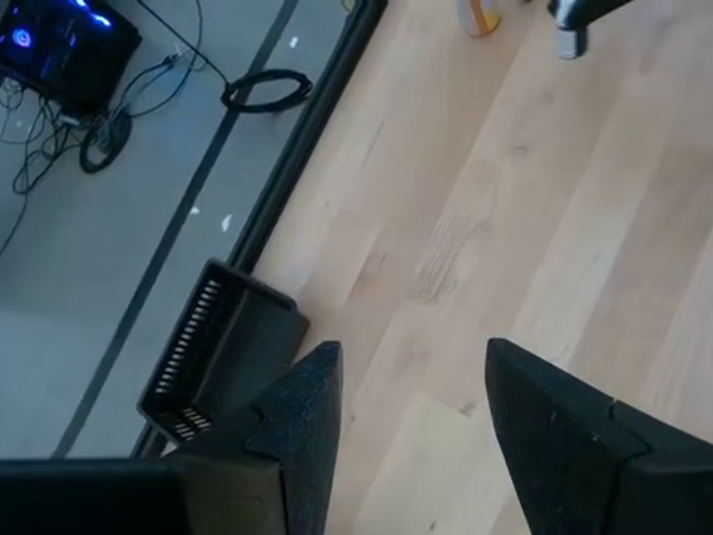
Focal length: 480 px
- What lateral offset do the fingertips have to make up to be aligned with the black basket @ column 232, row 349 (mm)? Roughly is fine. Use signs: + is left.
= 141
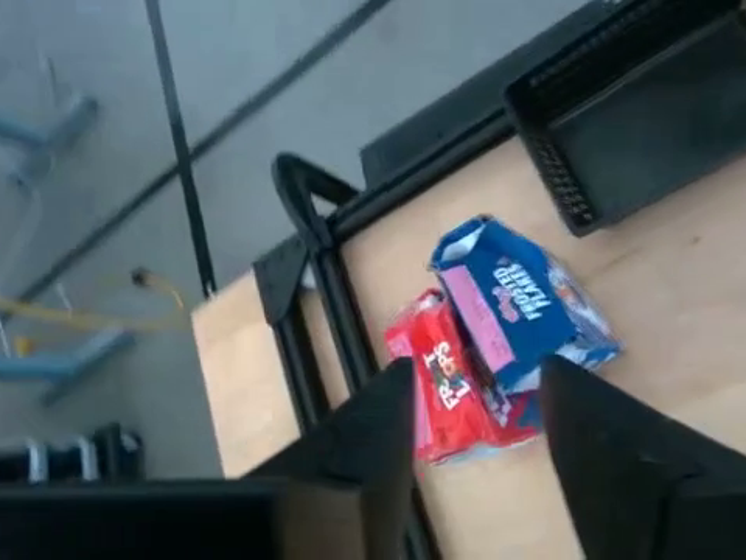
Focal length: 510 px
- What lateral offset do the fingertips have to make up to be aligned with the black basket @ column 698, row 75 (mm)? Roughly is fine. Count left as positive.
= -152
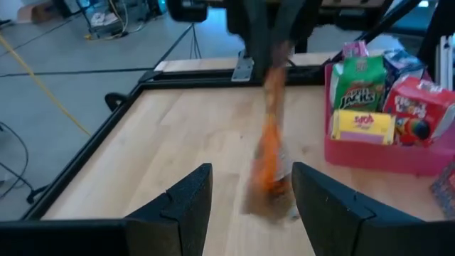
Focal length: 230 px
- What lateral offset do the fingertips have to make up to be aligned with the pink tray @ column 421, row 161 (mm)? Roughly is fine. Use signs: + is left.
= -273
